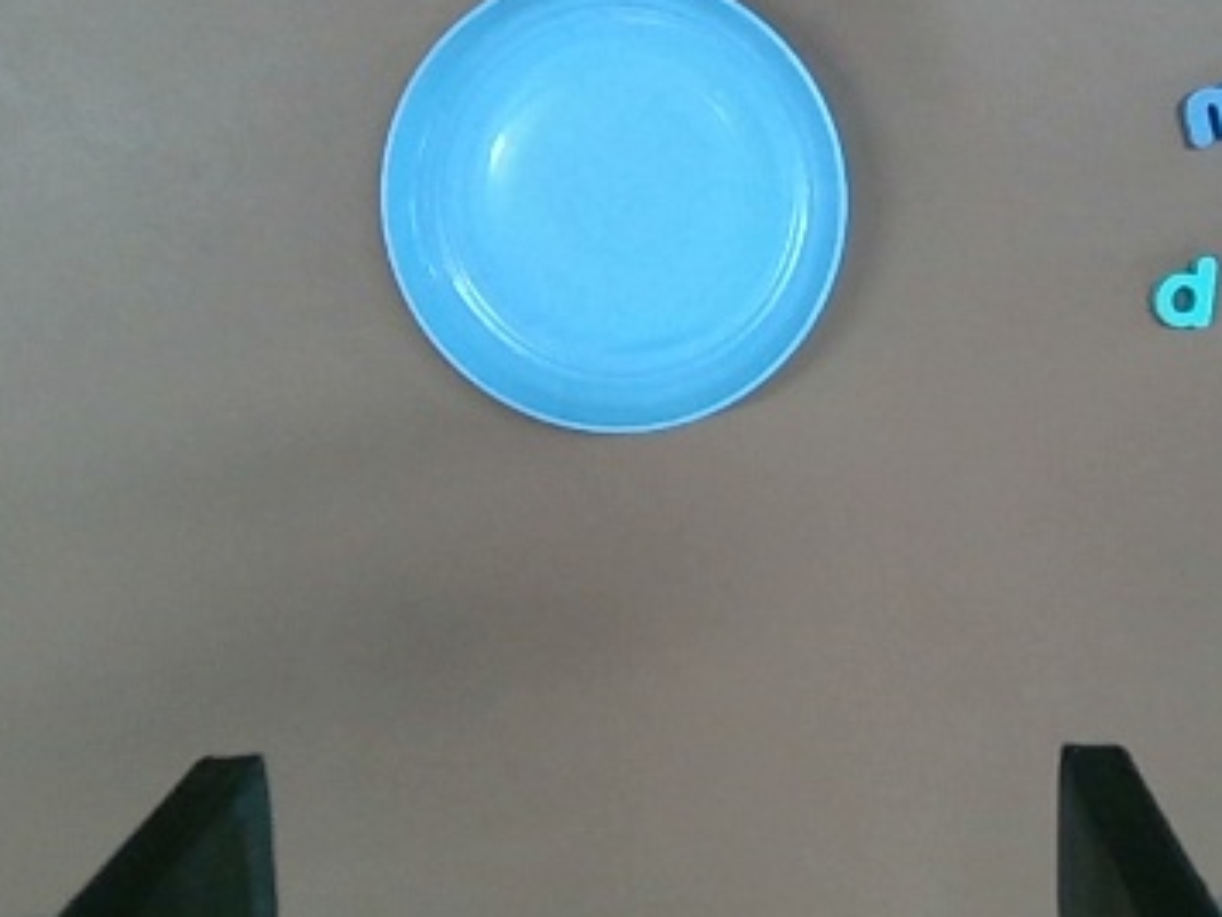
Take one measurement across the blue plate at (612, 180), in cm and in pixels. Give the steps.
Actual size ≈ 19.6 cm
Edge pixels: (382, 199), (846, 199)
Apparent size = 846 - 382 = 464 px
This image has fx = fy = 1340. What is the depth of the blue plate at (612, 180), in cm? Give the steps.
Distance from the camera = focal length × actual size / apparent size = 1340 × 19.6 / 464 = 56.6 cm
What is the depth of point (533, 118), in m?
0.573
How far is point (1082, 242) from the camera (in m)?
0.581
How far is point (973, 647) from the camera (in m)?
0.606
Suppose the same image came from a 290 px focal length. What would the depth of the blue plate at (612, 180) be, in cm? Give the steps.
Distance from the camera = focal length × actual size / apparent size = 290 × 19.6 / 464 = 12.2 cm
